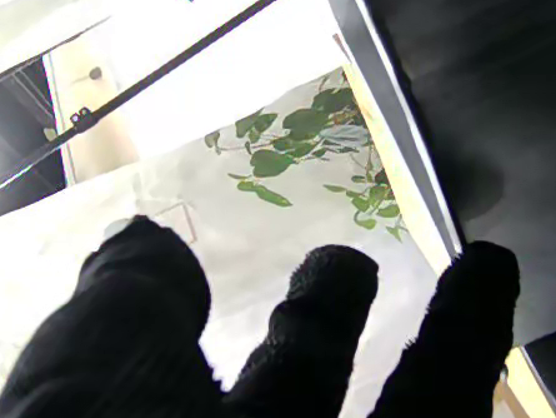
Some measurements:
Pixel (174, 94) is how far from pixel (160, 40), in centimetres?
41.4

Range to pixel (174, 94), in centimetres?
265.3

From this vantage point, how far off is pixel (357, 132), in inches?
42.9

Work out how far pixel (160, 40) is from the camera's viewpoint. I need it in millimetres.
2939

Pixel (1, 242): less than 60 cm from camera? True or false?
False.

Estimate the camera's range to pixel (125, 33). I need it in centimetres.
308.5

